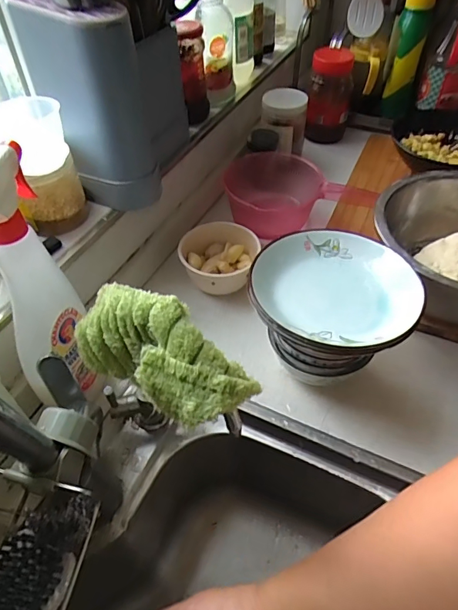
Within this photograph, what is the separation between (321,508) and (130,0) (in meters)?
0.663

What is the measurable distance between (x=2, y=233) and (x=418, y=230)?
657mm

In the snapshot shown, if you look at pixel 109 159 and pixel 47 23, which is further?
pixel 109 159

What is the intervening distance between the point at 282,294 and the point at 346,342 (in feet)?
0.271

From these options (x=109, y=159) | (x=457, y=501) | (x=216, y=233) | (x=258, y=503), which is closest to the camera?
(x=457, y=501)

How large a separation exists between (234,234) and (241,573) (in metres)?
0.466

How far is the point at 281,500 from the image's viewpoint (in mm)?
577

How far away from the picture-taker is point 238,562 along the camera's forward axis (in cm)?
57.5

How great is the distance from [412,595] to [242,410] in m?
0.273

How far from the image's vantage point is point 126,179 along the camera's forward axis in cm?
53.8

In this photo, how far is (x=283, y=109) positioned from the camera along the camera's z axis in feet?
2.567

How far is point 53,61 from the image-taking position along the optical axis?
0.438 m

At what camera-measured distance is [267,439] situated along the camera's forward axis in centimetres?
51.1

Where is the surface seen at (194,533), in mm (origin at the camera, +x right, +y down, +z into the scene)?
(-47, 305, 581)

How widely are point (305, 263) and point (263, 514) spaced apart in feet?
1.107

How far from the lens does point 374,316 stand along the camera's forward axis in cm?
44.5

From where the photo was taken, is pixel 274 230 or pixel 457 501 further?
pixel 274 230

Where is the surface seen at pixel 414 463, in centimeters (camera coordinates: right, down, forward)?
(20.2, 17.3, 47.4)

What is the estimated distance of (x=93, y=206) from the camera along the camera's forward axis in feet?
1.881

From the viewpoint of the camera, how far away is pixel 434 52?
95.0 centimetres

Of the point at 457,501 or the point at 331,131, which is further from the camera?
the point at 331,131

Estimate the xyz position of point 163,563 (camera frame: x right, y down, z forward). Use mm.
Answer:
(-85, 336, 566)

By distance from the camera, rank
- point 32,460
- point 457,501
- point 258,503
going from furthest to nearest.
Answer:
point 258,503
point 32,460
point 457,501
